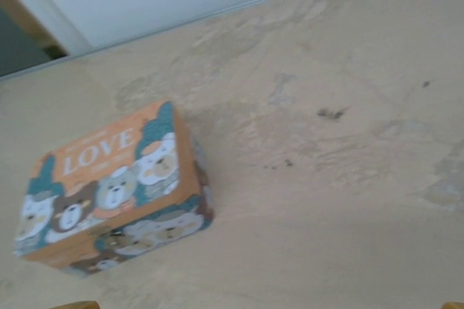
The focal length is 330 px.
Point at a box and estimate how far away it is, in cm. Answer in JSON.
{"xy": [120, 193], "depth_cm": 29.4}
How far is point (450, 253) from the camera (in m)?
0.250
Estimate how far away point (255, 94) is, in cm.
41.6
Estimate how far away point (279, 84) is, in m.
0.411
